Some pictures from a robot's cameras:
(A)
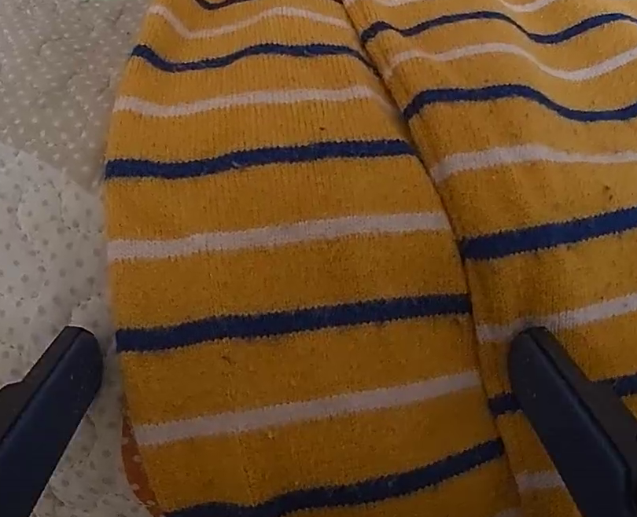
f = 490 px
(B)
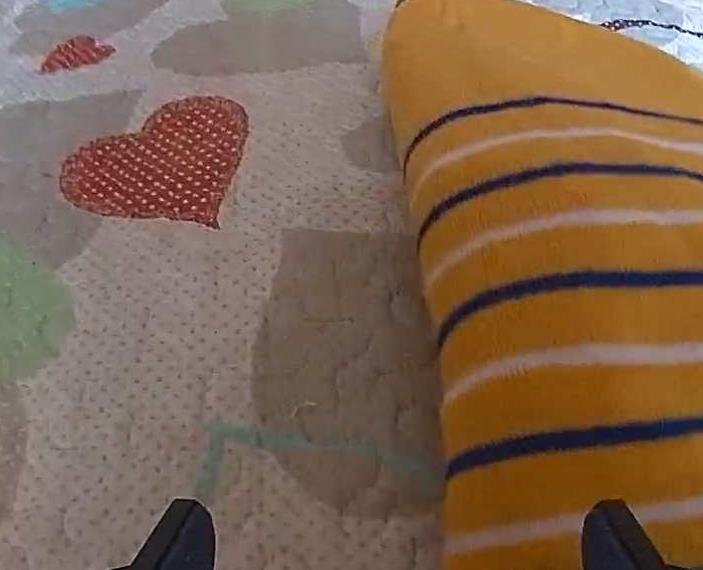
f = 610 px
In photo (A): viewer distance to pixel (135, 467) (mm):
102
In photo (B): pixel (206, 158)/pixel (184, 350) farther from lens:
pixel (206, 158)
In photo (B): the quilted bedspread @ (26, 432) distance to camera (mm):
190
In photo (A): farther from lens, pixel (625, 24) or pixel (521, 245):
pixel (625, 24)
